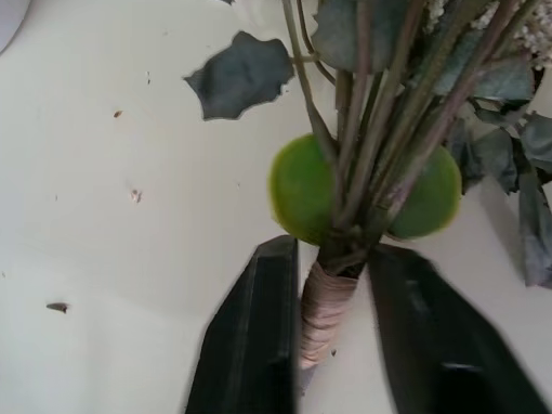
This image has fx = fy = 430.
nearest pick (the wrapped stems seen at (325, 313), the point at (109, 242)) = the wrapped stems seen at (325, 313)
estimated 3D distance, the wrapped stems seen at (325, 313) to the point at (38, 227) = 0.095 metres
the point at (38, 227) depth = 0.137 metres
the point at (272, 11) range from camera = 0.124 metres
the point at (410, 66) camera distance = 0.084 metres
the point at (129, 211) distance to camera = 0.134 metres
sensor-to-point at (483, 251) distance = 0.122 metres
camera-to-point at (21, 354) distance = 0.138 metres
